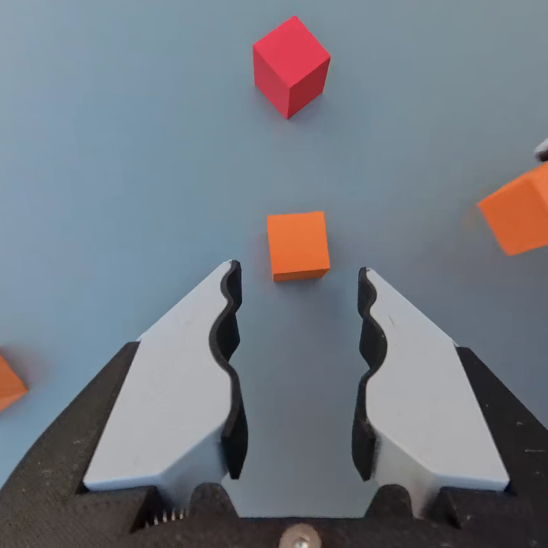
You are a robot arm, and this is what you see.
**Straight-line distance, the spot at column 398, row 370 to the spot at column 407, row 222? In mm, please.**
121 mm.

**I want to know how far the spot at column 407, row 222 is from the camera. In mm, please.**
184 mm.

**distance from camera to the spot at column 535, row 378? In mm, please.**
172 mm.

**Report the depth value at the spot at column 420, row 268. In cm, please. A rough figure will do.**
18 cm.

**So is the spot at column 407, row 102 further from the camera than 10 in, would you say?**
Nope.

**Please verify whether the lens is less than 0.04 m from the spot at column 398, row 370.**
Nope.

